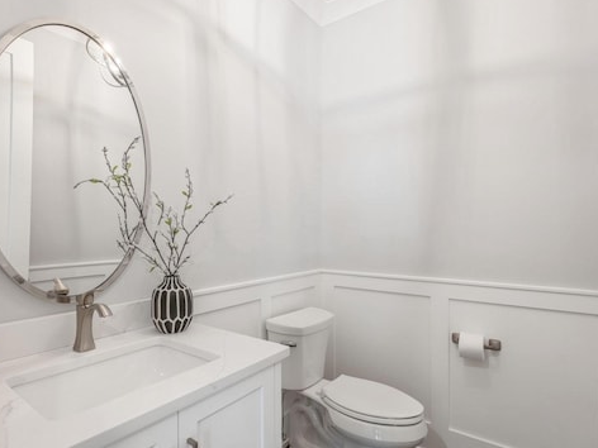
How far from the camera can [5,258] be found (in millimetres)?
965

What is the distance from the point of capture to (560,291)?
5.69 ft

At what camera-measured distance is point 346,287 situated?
7.62 feet

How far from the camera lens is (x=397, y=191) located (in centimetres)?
216

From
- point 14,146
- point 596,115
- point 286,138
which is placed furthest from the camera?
point 286,138

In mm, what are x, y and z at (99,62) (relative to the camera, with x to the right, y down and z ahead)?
(-709, -572, 1216)

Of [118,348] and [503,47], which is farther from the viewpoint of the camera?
[503,47]

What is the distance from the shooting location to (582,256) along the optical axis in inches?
67.1

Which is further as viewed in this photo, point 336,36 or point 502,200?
point 336,36

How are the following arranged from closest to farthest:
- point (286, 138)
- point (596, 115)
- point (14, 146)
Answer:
point (14, 146) < point (596, 115) < point (286, 138)

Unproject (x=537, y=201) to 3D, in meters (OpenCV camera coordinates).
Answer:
(1.11, -0.10, 1.80)

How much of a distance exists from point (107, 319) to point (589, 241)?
6.62 ft

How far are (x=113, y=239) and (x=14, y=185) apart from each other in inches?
13.8

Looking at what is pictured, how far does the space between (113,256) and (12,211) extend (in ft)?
1.13

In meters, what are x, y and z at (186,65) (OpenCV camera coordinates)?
(-0.50, -0.70, 1.55)

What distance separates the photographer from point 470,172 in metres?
1.95

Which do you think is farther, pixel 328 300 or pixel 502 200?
pixel 328 300

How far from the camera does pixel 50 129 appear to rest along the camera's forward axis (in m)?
1.09

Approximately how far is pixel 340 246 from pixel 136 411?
1.77m

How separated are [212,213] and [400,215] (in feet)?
3.64

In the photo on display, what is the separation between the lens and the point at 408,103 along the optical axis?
2127mm

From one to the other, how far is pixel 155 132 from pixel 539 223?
1.78 meters

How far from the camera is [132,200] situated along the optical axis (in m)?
1.32
